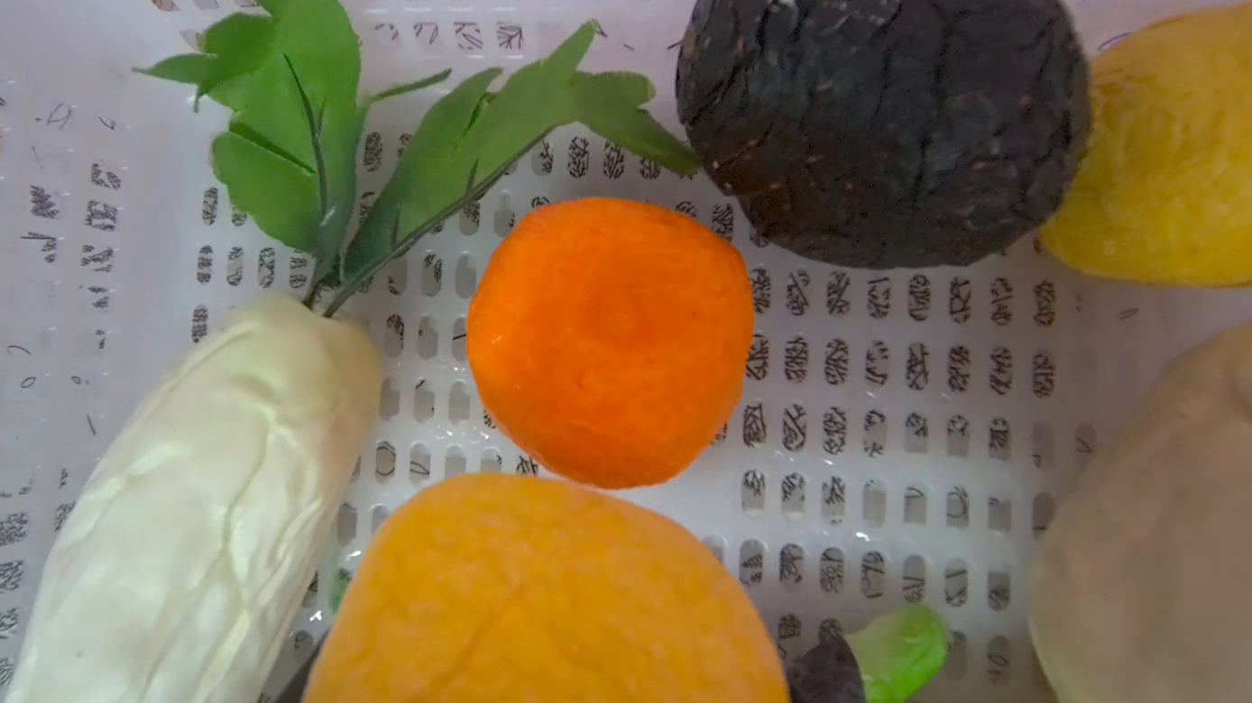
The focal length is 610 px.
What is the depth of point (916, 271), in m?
0.152
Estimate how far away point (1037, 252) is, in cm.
14.9
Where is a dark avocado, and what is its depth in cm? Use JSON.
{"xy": [883, 105], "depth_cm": 10.2}
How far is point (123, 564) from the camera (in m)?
0.122
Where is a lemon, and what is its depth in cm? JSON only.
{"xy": [1239, 144], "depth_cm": 10.1}
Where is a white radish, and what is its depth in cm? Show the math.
Pixel: (188, 583)
Edge pixels: (57, 535), (290, 629)
Size in pixels = sqrt((290 - 57)^2 + (629 - 535)^2) = 251 px
Actual size ≈ 5.1 cm
Depth = focal length * actual size / size in pixels = 610 * 5.1 / 251 = 12.4 cm
